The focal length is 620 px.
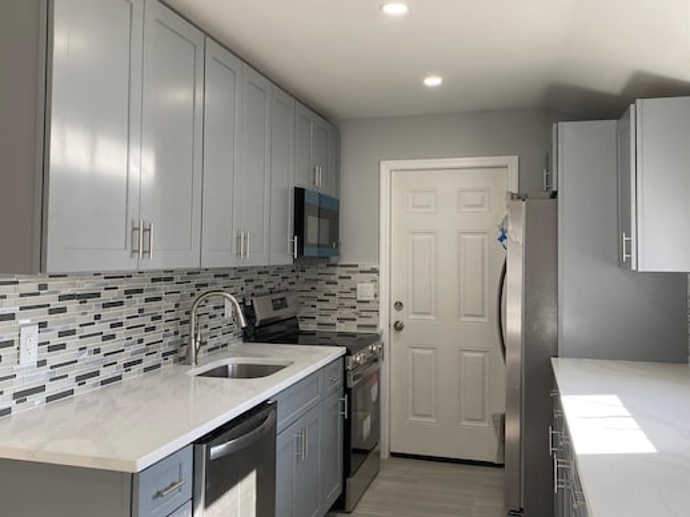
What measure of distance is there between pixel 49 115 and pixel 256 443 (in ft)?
4.21

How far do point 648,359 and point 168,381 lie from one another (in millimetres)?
2376

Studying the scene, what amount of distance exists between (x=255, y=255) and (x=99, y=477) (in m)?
1.54

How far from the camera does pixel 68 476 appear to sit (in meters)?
1.63

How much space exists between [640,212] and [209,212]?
1.91m

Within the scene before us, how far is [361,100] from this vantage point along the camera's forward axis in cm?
388

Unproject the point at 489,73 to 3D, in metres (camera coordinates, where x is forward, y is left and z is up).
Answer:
(3.27, -0.77, 0.99)

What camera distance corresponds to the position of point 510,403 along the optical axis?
11.0ft

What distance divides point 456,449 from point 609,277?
5.66 ft

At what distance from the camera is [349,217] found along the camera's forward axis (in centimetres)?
443

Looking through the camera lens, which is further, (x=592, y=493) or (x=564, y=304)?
(x=564, y=304)

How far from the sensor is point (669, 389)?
2617 mm

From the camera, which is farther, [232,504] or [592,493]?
[232,504]

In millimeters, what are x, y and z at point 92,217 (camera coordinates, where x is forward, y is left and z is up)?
(1832, 756, 122)

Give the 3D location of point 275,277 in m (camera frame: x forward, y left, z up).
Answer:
(4.06, 0.46, -0.13)

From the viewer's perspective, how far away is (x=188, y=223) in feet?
7.83

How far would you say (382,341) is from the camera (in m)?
4.32

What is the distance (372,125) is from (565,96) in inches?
53.1

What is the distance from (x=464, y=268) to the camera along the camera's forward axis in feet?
13.9

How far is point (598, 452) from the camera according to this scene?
1.83m

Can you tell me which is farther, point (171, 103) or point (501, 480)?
point (501, 480)

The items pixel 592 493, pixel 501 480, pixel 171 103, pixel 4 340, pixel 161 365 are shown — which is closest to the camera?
pixel 592 493

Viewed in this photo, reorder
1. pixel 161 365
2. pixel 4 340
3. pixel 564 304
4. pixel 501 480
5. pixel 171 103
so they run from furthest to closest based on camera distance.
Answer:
pixel 501 480 > pixel 564 304 > pixel 161 365 > pixel 171 103 > pixel 4 340
